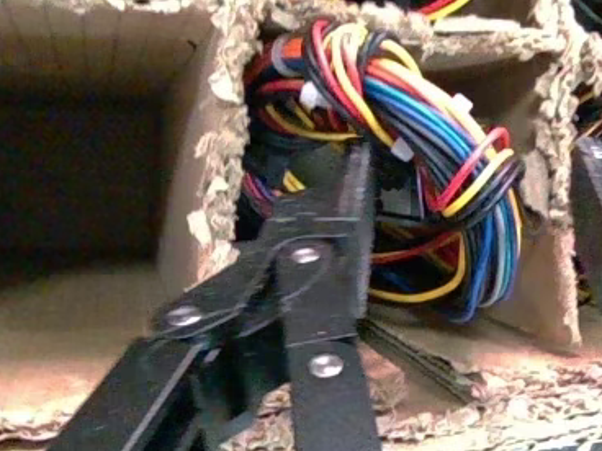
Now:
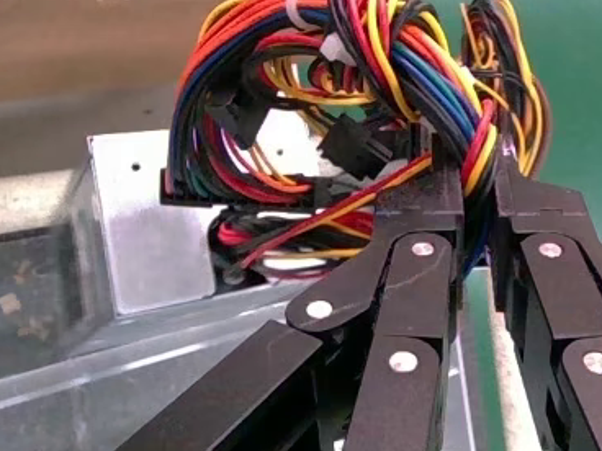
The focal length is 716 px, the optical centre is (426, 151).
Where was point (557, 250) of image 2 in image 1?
on the gripper
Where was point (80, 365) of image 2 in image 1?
out of view
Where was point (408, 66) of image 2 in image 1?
moved
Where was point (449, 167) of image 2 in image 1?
moved
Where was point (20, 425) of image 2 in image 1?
out of view
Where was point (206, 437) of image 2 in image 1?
on the gripper
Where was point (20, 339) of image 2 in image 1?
out of view
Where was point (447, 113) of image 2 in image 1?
moved
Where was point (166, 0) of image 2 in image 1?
out of view
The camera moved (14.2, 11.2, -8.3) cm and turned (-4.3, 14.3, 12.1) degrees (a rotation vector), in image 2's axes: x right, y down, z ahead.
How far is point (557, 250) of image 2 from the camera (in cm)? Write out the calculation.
In image 1: it moves with the camera, so can't triangulate
Depth by eye ≈ 11.5 cm
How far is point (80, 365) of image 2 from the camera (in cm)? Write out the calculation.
In image 1: out of view, so can't triangulate
Depth by eye ≈ 43.0 cm
